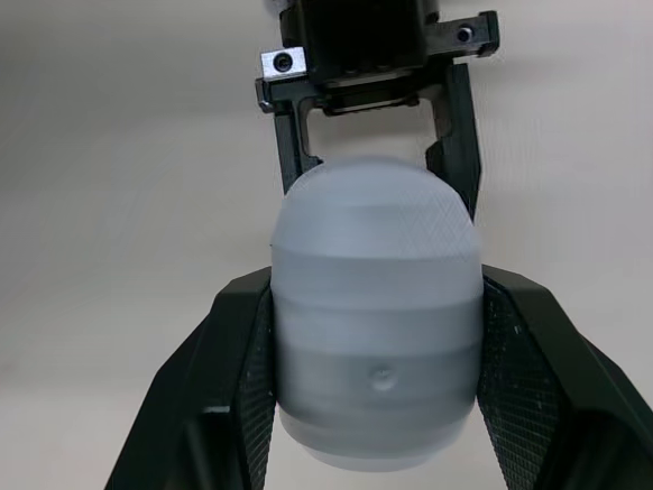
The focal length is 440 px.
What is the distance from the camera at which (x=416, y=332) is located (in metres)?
0.076

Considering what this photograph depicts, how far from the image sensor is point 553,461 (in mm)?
60

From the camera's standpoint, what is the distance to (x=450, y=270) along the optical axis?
0.255 ft

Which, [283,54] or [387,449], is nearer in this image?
[387,449]

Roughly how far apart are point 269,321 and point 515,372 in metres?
0.043

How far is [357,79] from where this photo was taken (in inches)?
5.70

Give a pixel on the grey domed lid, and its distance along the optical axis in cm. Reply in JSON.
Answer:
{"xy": [376, 313], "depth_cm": 7.5}

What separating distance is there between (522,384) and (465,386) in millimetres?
15

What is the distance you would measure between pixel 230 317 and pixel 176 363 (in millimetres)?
11

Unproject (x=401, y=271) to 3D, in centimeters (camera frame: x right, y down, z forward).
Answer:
(1.3, 0.5, 7.5)

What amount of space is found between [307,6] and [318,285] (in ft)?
0.327

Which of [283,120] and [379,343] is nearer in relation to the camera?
[379,343]

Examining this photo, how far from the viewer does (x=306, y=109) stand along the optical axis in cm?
15.8

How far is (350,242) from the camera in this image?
0.076 meters

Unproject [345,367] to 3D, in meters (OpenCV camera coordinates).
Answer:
(0.003, 0.021, 0.076)

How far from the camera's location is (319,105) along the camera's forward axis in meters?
0.165

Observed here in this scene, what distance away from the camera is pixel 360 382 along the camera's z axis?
0.250 ft
